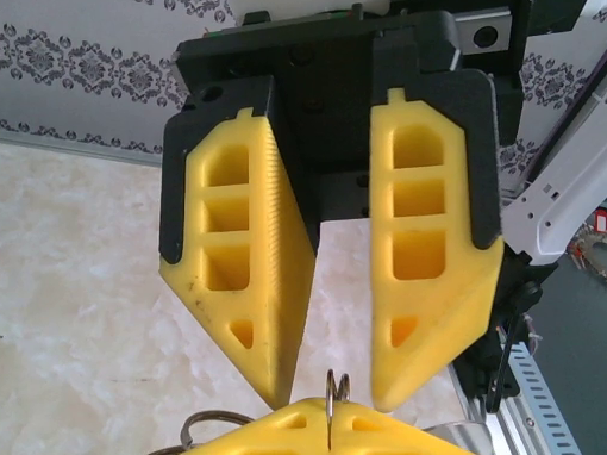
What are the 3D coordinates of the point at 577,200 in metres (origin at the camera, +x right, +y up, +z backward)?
(0.251, 0.025, -0.415)

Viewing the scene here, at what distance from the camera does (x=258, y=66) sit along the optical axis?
0.124 m

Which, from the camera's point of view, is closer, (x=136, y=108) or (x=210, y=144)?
(x=210, y=144)

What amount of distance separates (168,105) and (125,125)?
0.236 ft

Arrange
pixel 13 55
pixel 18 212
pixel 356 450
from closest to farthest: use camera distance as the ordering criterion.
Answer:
pixel 356 450 < pixel 18 212 < pixel 13 55

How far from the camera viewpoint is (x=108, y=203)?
1.851ft

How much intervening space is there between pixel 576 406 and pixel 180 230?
581mm

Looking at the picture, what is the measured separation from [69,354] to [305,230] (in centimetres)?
36.1

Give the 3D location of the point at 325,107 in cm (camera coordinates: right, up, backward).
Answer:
(0.6, 3.3, -13.3)

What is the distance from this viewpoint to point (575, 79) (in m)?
0.719

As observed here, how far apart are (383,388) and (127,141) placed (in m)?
0.697

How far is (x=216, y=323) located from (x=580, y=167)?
0.414 metres

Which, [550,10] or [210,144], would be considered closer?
[210,144]

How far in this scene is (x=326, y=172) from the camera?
15.3 centimetres

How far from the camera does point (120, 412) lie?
38.9 cm

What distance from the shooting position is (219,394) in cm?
42.3

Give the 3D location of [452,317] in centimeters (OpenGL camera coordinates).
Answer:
(2.9, -1.8, -8.9)

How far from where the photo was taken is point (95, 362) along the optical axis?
0.416m

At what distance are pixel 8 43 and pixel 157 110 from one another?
186 mm

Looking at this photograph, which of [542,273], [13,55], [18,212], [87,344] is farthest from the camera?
[13,55]

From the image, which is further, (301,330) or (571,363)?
(571,363)

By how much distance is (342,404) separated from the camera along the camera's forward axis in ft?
0.281

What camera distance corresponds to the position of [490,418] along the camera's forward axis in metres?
0.480
